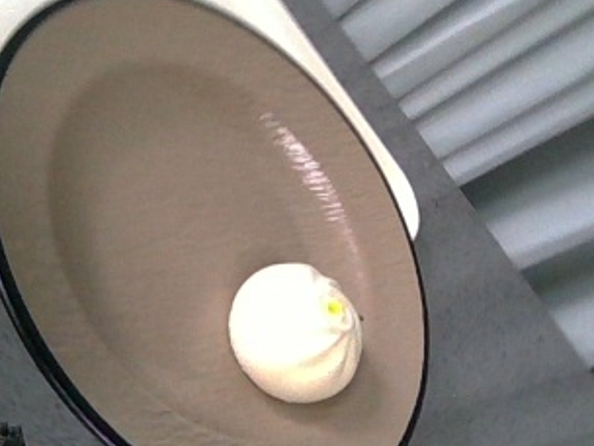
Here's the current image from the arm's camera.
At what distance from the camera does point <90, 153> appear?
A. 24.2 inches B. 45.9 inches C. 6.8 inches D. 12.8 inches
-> D.
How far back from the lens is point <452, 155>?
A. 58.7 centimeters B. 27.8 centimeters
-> A.
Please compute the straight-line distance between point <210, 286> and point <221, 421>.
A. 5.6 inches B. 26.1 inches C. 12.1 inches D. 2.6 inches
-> D.
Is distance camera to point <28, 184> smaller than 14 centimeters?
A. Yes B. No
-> B.
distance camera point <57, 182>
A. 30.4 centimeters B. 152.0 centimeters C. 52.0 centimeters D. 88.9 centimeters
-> A.
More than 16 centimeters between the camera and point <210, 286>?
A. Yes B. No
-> A.
